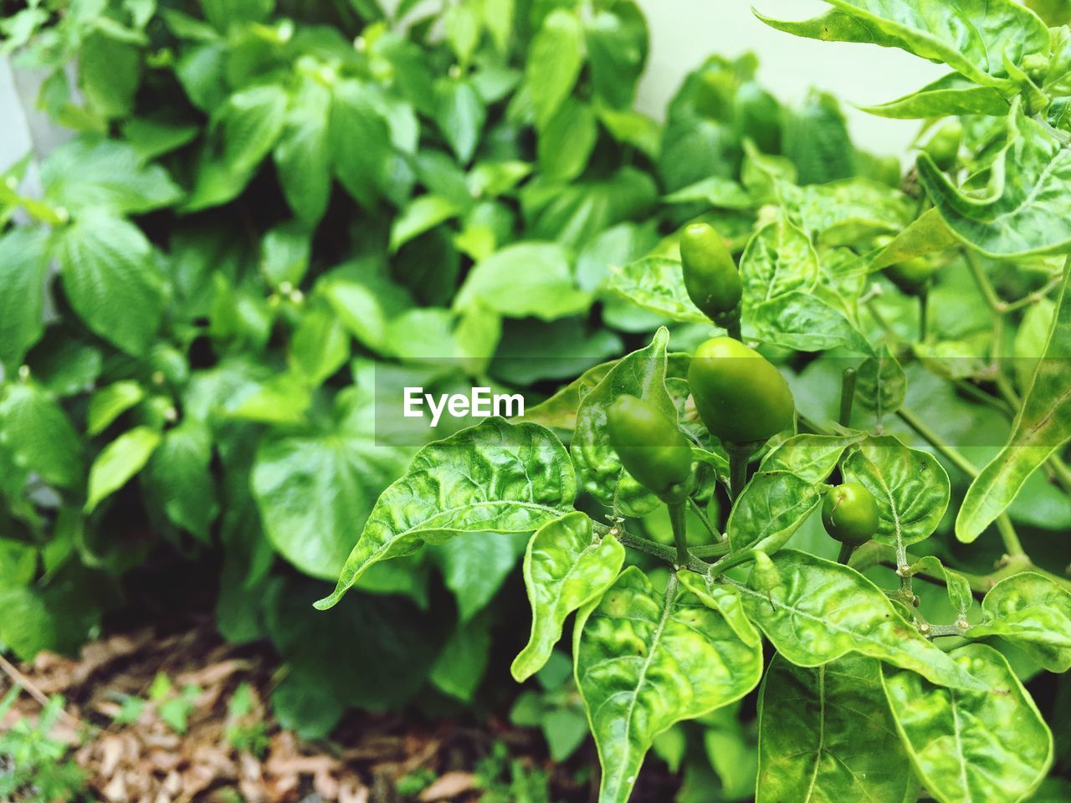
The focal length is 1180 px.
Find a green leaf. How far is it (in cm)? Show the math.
Location: (837, 620)
Edge pixels: (688, 575), (986, 687)
Span in the image = √((986 − 688)² + (687 − 575)²) = 318 px
Actual span ≈ 5.7 cm
Depth = focal length × actual span ÷ span in the image = 1180 × 5.7 ÷ 318 = 21.2 cm
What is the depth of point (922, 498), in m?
0.25
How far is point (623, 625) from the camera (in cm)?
21.1
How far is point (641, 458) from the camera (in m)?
0.20
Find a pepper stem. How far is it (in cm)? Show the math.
Location: (679, 530)
Edge pixels: (675, 502), (684, 565)
Span in the image = √((684 − 675)² + (565 − 502)²) = 64 px
Actual span ≈ 1.2 cm
Depth = focal length × actual span ÷ span in the image = 1180 × 1.2 ÷ 64 = 22.1 cm
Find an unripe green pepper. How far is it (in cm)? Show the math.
Location: (739, 392)
Edge pixels: (697, 349), (776, 432)
Span in the image = √((776 − 697)² + (432 − 349)²) = 115 px
Actual span ≈ 2.1 cm
Depth = focal length × actual span ÷ span in the image = 1180 × 2.1 ÷ 115 = 21.5 cm
